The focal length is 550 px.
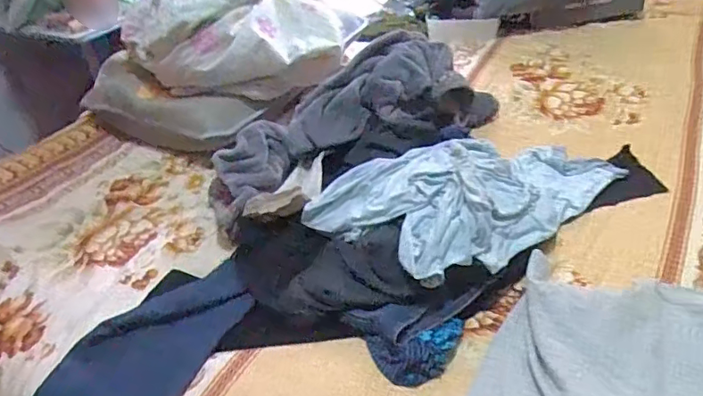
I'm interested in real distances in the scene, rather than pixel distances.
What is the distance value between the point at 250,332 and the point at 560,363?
0.420 meters

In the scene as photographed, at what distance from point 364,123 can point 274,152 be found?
18.6 cm

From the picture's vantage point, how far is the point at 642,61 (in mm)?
1285

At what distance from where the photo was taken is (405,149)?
1.028m

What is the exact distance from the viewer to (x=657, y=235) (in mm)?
851

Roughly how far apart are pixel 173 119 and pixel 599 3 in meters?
1.127

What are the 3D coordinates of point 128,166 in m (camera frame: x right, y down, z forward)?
(-0.485, -0.069, 1.191)

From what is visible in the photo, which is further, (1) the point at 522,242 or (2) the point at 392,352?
(1) the point at 522,242

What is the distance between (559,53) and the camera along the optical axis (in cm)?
136.5

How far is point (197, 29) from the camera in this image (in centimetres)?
110.3

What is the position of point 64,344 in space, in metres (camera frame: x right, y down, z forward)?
(-0.402, 0.206, 0.765)

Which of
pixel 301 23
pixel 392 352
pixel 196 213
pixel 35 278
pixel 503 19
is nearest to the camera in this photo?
pixel 392 352

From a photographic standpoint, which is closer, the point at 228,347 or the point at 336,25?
the point at 228,347

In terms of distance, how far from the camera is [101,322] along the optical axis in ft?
2.571

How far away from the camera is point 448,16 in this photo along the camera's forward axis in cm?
149.6

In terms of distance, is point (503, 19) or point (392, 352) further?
point (503, 19)

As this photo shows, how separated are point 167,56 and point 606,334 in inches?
35.97

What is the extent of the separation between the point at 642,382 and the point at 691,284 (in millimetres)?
201

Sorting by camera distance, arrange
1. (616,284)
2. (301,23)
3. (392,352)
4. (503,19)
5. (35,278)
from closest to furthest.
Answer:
(392,352) → (616,284) → (35,278) → (301,23) → (503,19)

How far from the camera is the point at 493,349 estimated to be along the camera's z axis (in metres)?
0.721

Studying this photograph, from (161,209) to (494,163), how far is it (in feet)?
1.998

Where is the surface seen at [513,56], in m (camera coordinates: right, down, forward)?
(0.406, -0.355, 1.370)

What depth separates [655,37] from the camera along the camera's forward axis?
1378 mm
